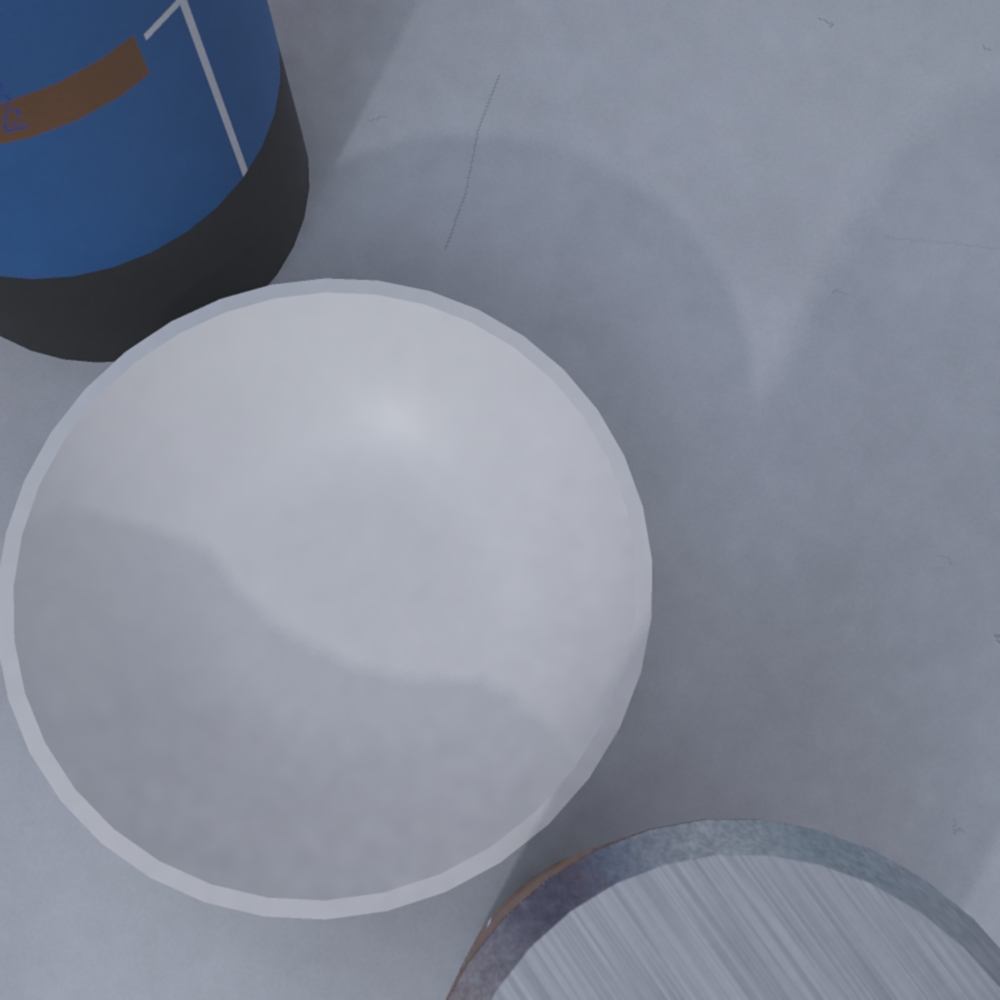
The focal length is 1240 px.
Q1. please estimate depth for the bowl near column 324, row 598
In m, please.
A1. 0.253 m

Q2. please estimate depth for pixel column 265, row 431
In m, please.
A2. 0.258 m

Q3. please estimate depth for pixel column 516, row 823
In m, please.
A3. 0.213 m

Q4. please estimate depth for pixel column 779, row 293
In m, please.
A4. 0.278 m

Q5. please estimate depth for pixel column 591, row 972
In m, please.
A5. 0.133 m

